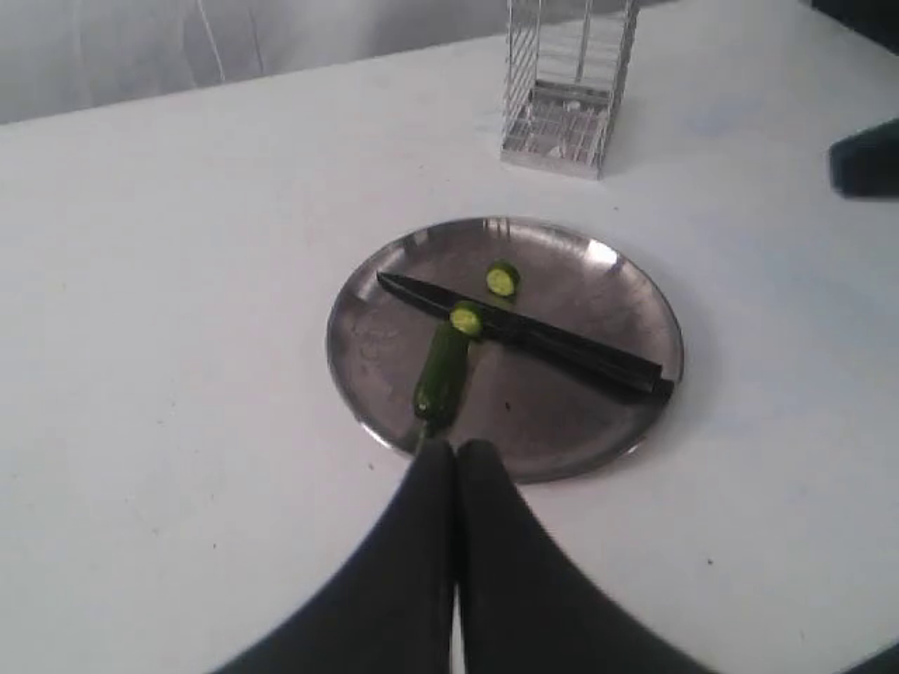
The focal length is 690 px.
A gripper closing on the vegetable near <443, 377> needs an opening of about 3.2 centimetres.
